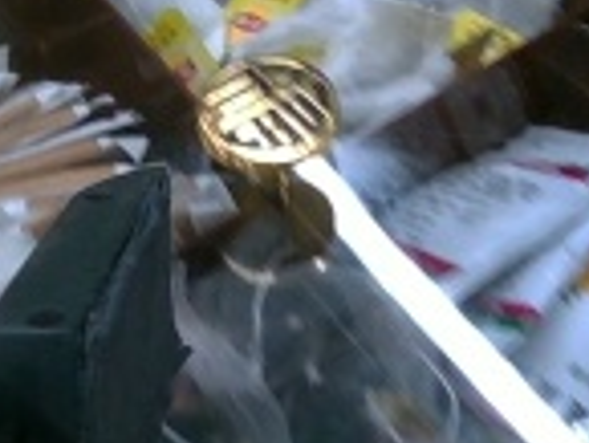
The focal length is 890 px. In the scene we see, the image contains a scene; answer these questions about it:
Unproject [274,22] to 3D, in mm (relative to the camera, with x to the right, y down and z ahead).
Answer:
(-6, -62, 270)

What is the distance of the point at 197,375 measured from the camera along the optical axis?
19.9 cm

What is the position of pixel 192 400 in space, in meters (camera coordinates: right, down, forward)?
(-0.022, 0.039, 0.199)

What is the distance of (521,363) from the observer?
205 millimetres

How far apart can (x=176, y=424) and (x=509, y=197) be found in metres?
0.108

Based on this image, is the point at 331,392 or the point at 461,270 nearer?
the point at 331,392

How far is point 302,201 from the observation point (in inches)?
8.86

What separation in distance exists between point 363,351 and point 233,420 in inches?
1.26

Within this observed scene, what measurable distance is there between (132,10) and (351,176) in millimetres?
100

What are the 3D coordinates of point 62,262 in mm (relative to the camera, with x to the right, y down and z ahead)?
(-21, 4, 81)

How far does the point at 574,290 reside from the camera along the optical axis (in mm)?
214

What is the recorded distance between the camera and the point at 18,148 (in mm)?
254

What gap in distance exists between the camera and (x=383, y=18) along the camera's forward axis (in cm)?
26.4

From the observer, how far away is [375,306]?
20.3 cm

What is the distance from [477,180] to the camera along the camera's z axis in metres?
0.257

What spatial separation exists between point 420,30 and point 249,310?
0.375 feet

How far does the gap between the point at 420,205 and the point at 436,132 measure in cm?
2.2

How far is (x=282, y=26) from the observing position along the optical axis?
0.842 feet

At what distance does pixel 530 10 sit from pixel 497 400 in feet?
0.463
